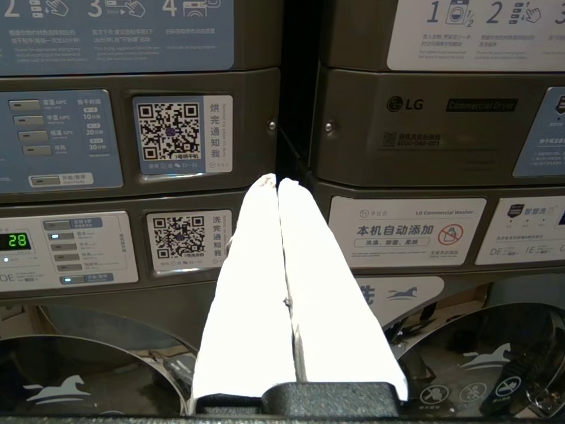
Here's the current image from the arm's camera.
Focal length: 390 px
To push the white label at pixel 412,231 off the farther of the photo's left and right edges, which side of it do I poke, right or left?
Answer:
right
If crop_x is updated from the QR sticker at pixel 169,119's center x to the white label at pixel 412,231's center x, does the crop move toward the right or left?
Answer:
right
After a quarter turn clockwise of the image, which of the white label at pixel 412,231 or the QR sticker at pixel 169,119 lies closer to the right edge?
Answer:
the QR sticker
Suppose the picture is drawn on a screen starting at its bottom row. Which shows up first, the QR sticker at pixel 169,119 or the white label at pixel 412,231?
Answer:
the white label
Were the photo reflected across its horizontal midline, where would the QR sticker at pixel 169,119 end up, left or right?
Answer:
left
